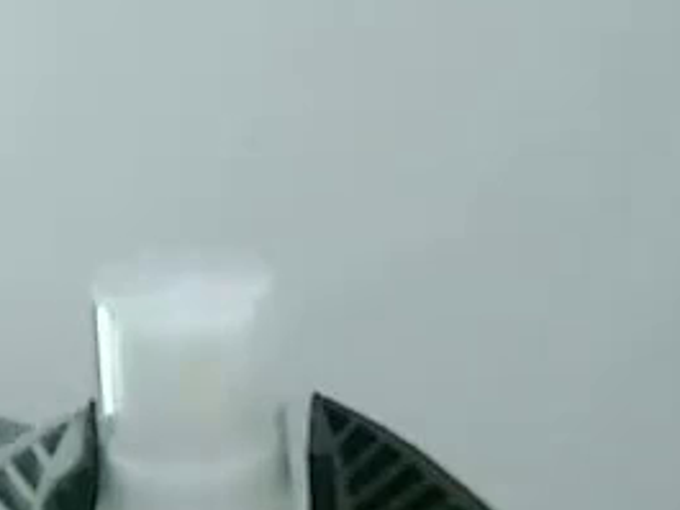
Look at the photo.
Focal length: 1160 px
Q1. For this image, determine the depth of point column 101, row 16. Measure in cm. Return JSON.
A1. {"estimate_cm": 44.8}

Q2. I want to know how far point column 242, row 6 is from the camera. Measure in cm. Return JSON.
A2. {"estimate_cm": 44.5}

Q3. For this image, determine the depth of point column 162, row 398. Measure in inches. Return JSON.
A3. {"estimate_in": 4.5}

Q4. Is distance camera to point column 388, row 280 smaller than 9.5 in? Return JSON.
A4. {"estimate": false}

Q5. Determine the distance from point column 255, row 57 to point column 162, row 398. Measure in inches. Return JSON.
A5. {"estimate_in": 14.0}

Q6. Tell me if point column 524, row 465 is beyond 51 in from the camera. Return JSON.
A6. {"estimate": false}

